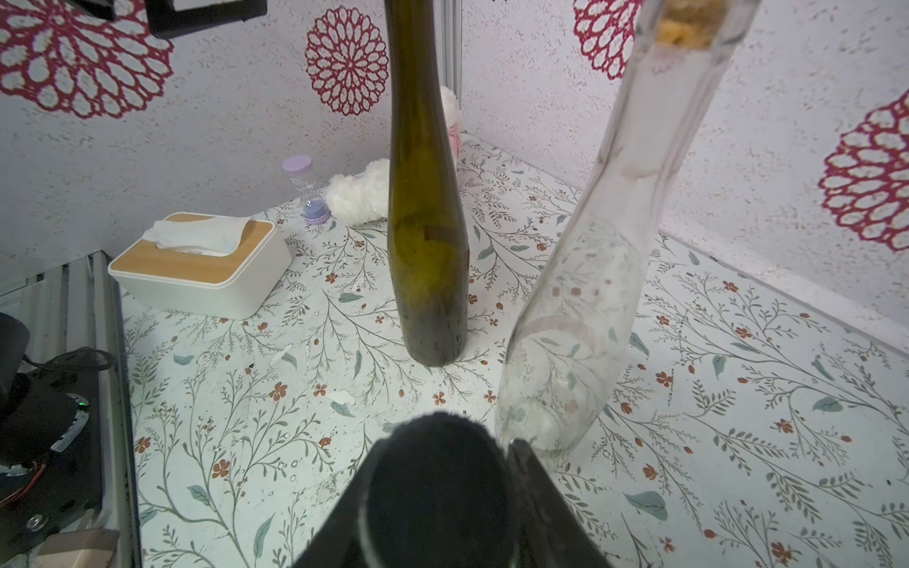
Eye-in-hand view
> How far does the hand need to go straight ahead to be even with the bottle at (427, 233) in meters?
Still 0.177 meters.
> The bottle at (427, 233) right of the gripper?
no
> Gripper-frame vertical error to the bottle at (427, 233) in meters?
Approximately 0.005 meters up.
